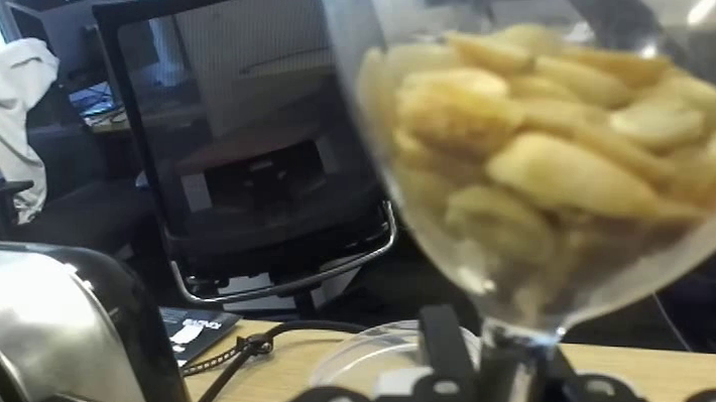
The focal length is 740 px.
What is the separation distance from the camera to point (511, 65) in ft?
0.318

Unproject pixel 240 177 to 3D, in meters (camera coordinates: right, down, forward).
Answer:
(-0.292, -0.056, 1.853)

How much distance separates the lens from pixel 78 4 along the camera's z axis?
3322 mm

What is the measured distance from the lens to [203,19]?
166.4 centimetres

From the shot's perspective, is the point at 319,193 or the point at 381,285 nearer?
the point at 319,193

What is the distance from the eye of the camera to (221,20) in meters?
1.675

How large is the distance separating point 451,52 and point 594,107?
0.020m

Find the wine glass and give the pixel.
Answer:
[574,244]

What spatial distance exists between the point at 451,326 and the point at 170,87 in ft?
5.331

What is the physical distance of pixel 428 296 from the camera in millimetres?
2593

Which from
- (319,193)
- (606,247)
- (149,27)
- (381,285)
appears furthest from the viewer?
(381,285)

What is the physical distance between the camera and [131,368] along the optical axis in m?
0.263

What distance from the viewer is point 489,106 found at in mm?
97

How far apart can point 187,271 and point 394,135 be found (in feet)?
6.059

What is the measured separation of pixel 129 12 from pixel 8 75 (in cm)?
148.0

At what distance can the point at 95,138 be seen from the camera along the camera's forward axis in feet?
10.331

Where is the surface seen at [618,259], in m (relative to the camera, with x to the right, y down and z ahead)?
(0.035, 0.008, 0.099)

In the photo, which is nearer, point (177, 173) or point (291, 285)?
point (177, 173)
